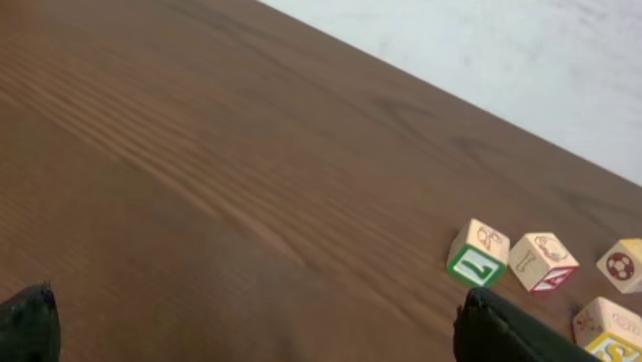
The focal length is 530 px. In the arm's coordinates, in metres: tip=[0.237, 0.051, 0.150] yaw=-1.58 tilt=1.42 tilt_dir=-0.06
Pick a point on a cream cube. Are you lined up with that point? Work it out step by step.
Cream cube: pixel (631, 264)
Spot straight below the gripper: below the image
Error right in the image: about 0.347 m
Error up in the image: about 0.213 m
Image right, in the arm's axes = (cos(yaw), sin(yaw)) = (cos(-1.58), sin(-1.58)) = (-0.009, -1.000)
Image up, in the arm's axes = (-sin(yaw), cos(yaw)) = (1.000, -0.009)
Move = error right * image right + error up * image up = 0.347 * (-0.009, -1.000) + 0.213 * (1.000, -0.009) = (0.210, -0.349) m
New position = tip + move = (0.237, 0.051) + (0.210, -0.349) = (0.447, -0.298) m
Distance to move = sqrt(0.210^2 + (-0.349)^2) = 0.407 m
Lined up (within 0.02 m)? 0.407 >= 0.02, so no
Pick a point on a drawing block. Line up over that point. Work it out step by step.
Drawing block: pixel (608, 325)
Spot straight below the gripper: below the image
Error right in the image: about 0.274 m
Error up in the image: about 0.141 m
Image right, in the arm's axes = (cos(yaw), sin(yaw)) = (cos(-1.58), sin(-1.58)) = (-0.009, -1.000)
Image up, in the arm's axes = (-sin(yaw), cos(yaw)) = (1.000, -0.009)
Move = error right * image right + error up * image up = 0.274 * (-0.009, -1.000) + 0.141 * (1.000, -0.009) = (0.139, -0.275) m
New position = tip + move = (0.237, 0.051) + (0.139, -0.275) = (0.376, -0.224) m
Distance to move = sqrt(0.139^2 + (-0.275)^2) = 0.308 m
Lined up before the move (within 0.02 m)? 0.308 >= 0.02, so no
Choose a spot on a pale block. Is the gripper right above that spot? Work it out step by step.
Pale block: pixel (543, 264)
Spot straight below the gripper: below the image
Error right in the image: about 0.251 m
Error up in the image: about 0.186 m
Image right, in the arm's axes = (cos(yaw), sin(yaw)) = (cos(-1.58), sin(-1.58)) = (-0.009, -1.000)
Image up, in the arm's axes = (-sin(yaw), cos(yaw)) = (1.000, -0.009)
Move = error right * image right + error up * image up = 0.251 * (-0.009, -1.000) + 0.186 * (1.000, -0.009) = (0.184, -0.253) m
New position = tip + move = (0.237, 0.051) + (0.184, -0.253) = (0.421, -0.202) m
Distance to move = sqrt(0.184^2 + (-0.253)^2) = 0.313 m
Lined up (within 0.02 m)? 0.313 >= 0.02, so no
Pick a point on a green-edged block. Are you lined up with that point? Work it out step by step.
Green-edged block: pixel (474, 266)
Spot straight below the gripper: below the image
Error right in the image: about 0.202 m
Error up in the image: about 0.181 m
Image right, in the arm's axes = (cos(yaw), sin(yaw)) = (cos(-1.58), sin(-1.58)) = (-0.009, -1.000)
Image up, in the arm's axes = (-sin(yaw), cos(yaw)) = (1.000, -0.009)
Move = error right * image right + error up * image up = 0.202 * (-0.009, -1.000) + 0.181 * (1.000, -0.009) = (0.179, -0.204) m
New position = tip + move = (0.237, 0.051) + (0.179, -0.204) = (0.416, -0.153) m
Distance to move = sqrt(0.179^2 + (-0.204)^2) = 0.271 m
Lined up (within 0.02 m)? 0.271 >= 0.02, so no
